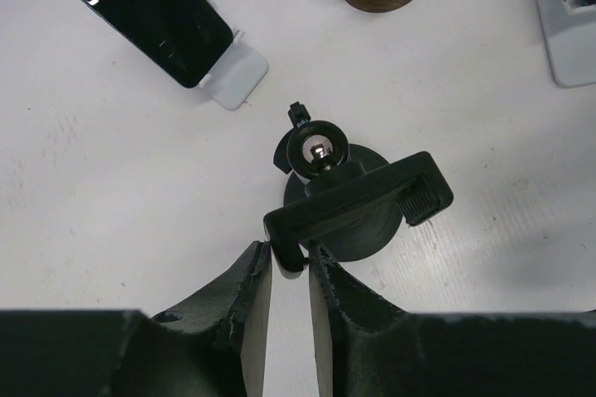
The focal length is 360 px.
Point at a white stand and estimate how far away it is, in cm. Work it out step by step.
Pixel: (231, 80)
Edge pixels: (215, 99), (253, 48)
Size in the image = √((253 - 215)² + (99 - 48)²) = 64 px
Physical size ≈ 6.6 cm
Depth = focal length · physical size / size in the image = 360 · 6.6 / 64 = 37.1 cm
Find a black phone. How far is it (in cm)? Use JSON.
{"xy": [178, 29], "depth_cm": 30.4}
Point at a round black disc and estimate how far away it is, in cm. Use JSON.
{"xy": [353, 241], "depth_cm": 32.7}
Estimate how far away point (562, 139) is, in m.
0.31
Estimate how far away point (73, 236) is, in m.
0.40
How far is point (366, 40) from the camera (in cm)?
35.6
